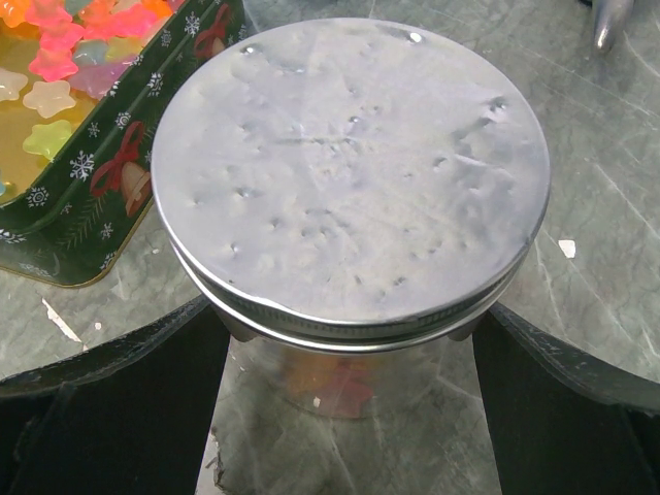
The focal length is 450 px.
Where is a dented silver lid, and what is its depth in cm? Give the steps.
Pixel: (349, 175)
Endpoints: (153, 170), (549, 170)
Size in the image = 549 - 153 = 396 px
True size: about 7.9 cm
Distance = focal length * true size / size in the image = 450 * 7.9 / 396 = 9.0 cm
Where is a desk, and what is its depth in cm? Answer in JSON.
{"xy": [637, 206], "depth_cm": 22.4}
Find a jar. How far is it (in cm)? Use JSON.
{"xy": [349, 373], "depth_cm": 10.1}
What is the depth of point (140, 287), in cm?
17.9
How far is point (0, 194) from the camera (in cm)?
18.2
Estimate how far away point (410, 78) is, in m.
0.10
